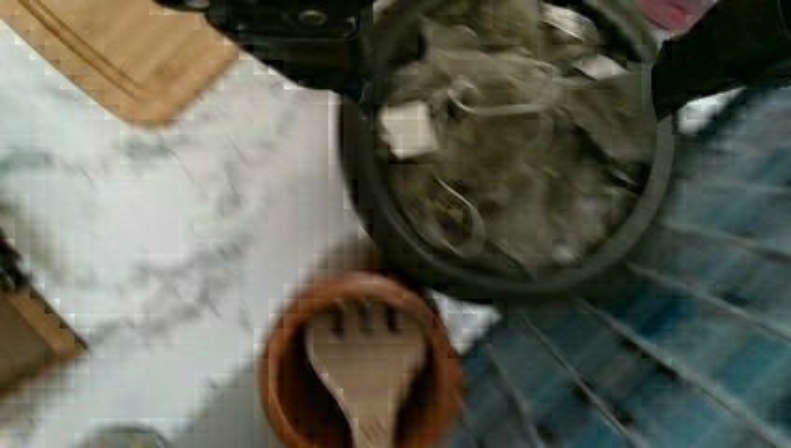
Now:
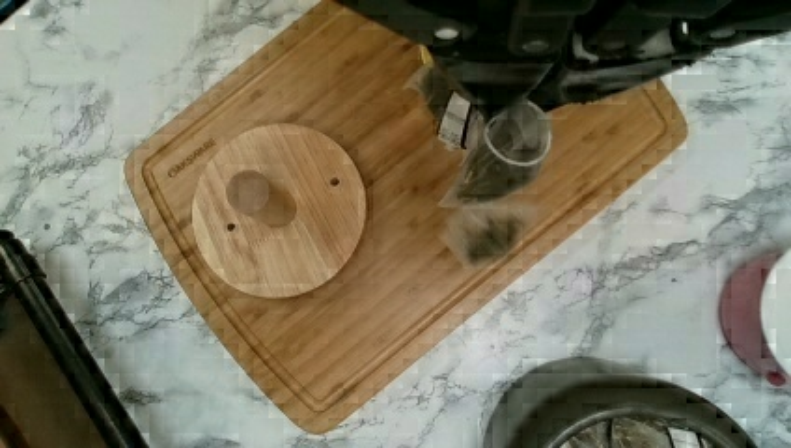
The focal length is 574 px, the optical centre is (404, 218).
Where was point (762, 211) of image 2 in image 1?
out of view
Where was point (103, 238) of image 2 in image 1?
out of view
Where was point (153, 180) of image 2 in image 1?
out of view
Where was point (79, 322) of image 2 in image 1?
out of view
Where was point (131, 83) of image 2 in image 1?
out of view
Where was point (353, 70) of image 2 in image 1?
out of view
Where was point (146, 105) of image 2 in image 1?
out of view
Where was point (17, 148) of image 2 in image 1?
out of view
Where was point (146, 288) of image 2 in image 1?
out of view
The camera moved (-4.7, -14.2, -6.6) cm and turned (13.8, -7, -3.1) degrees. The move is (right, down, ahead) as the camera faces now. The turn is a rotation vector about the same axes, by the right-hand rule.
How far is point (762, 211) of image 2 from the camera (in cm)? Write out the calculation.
In image 1: out of view, so can't triangulate
Estimated depth ~ 47.3 cm
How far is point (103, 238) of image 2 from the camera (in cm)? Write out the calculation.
In image 1: out of view, so can't triangulate
Estimated depth ~ 52.2 cm
